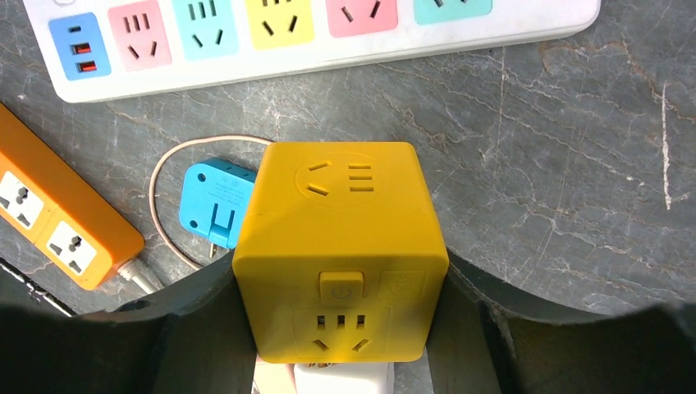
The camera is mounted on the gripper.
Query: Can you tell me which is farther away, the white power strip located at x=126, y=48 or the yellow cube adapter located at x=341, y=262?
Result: the white power strip
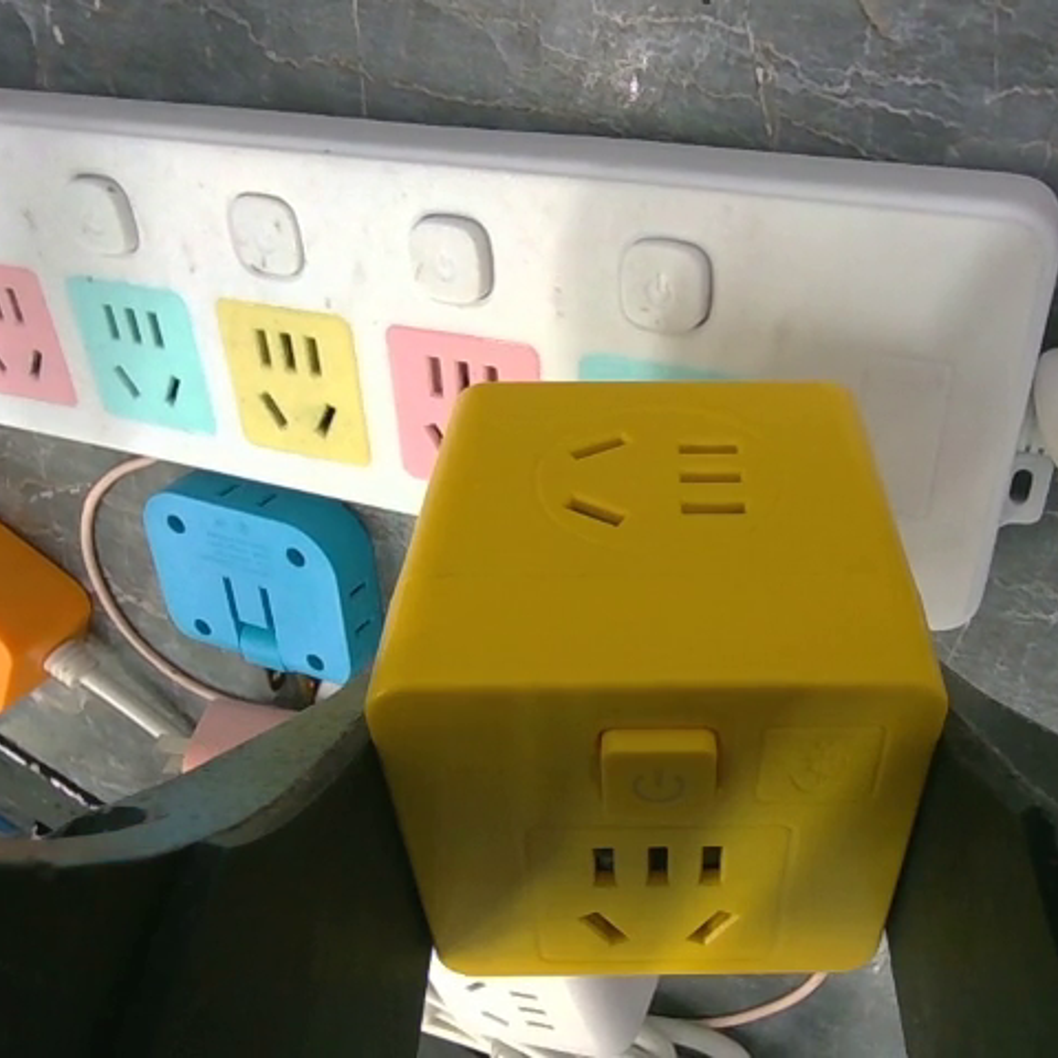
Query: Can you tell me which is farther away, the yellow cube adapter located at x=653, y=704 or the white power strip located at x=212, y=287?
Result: the white power strip
